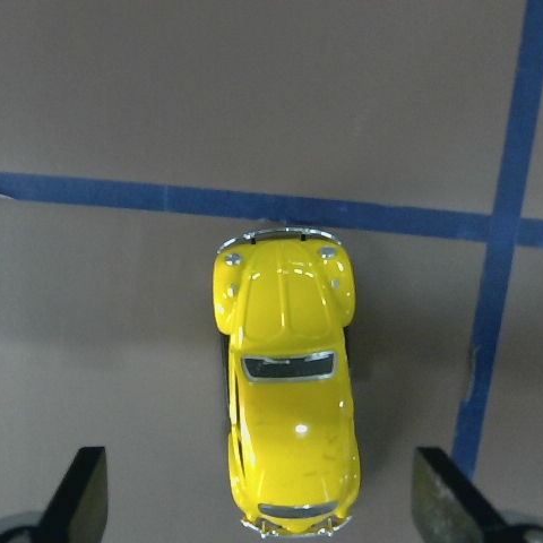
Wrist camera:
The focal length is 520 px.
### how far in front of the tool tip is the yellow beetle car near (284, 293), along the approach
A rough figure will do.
approximately 1 cm

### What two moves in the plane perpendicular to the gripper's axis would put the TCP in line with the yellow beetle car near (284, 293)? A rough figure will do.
1 cm to the right, 5 cm up

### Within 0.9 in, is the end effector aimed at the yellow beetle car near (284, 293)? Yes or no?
no

